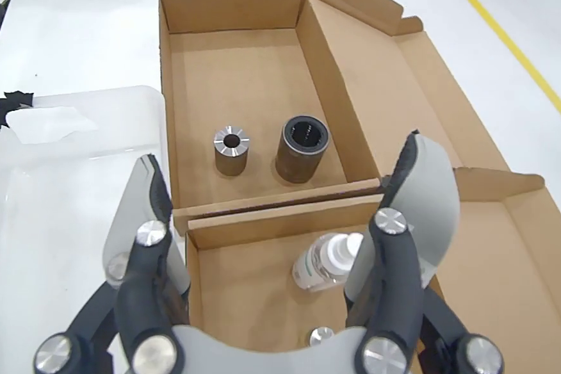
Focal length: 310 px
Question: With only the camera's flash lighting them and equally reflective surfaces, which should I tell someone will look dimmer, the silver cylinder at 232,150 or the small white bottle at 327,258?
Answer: The silver cylinder.

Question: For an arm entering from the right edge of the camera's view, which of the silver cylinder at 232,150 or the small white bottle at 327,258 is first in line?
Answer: The small white bottle.

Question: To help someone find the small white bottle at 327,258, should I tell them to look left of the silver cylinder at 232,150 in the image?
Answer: No.

